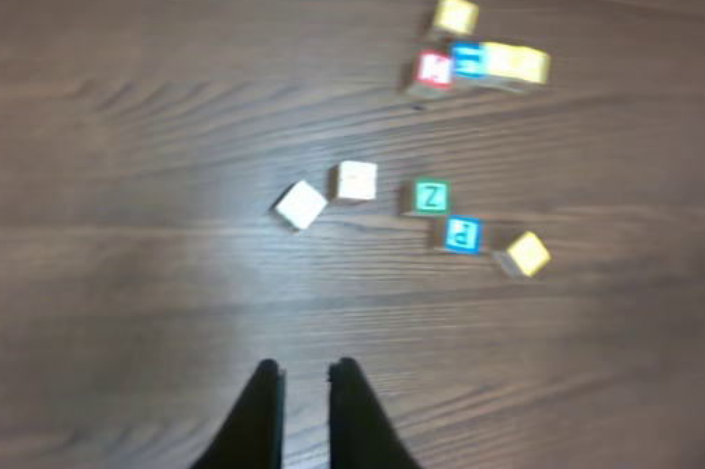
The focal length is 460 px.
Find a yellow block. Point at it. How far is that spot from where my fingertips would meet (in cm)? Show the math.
Where the fingertips would meet: pixel (295, 382), depth ≈ 9.5 cm
Yellow block: pixel (528, 253), depth ≈ 40.6 cm
Ahead = object depth − fingertip depth = 40.6 − 9.5 = 31.1 cm
Right of the fingertips ≈ 20.5 cm
Down from the fingertips ≈ -0.5 cm
Total distance = √(ahead² + right² + down²) = √(31.1² + 20.5² + (-0.5)²) = 37.3 cm
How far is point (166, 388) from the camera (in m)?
0.374
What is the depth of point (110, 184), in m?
0.375
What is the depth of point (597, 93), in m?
0.468
